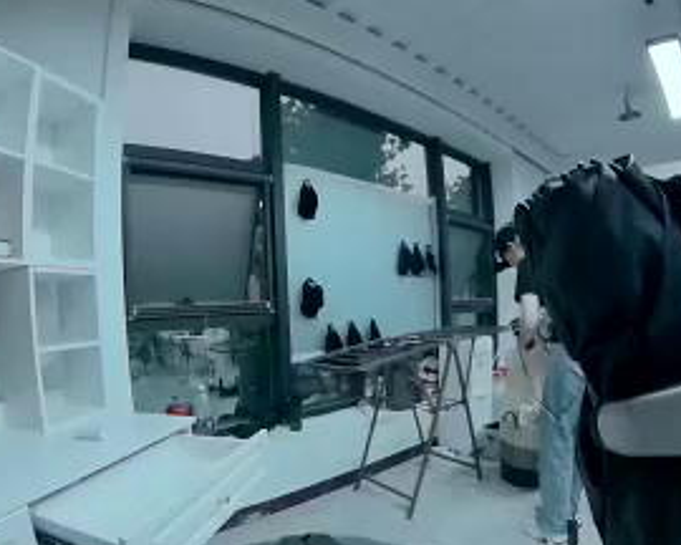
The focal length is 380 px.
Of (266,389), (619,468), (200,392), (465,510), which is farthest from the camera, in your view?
(266,389)

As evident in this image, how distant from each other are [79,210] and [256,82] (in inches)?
60.60

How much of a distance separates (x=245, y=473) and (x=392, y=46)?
284.9cm

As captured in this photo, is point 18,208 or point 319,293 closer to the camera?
point 18,208

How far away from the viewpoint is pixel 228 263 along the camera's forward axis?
2.129 metres

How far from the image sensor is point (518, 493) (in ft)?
6.078

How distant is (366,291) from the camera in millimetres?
2739

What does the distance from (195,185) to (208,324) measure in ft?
2.568

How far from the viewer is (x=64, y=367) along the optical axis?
1161 millimetres

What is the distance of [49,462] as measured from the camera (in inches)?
25.42

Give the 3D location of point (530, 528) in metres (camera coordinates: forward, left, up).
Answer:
(1.491, -0.958, -1.185)

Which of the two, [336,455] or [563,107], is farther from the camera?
[563,107]

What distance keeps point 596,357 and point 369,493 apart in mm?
2164

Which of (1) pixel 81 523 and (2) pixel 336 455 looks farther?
(2) pixel 336 455

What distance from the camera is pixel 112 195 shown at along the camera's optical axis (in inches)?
55.72

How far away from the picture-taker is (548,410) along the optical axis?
5.307ft

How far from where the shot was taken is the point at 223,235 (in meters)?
2.124

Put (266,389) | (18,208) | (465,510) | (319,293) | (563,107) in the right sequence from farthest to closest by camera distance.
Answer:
(563,107) > (319,293) > (266,389) > (465,510) > (18,208)

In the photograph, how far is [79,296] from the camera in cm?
116.5

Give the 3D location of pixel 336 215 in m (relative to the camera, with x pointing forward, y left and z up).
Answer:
(2.639, 0.023, 0.391)

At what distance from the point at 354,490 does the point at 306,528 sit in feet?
1.580

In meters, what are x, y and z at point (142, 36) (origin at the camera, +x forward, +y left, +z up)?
(1.787, 1.012, 1.313)

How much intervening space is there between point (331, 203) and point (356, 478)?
1786 millimetres
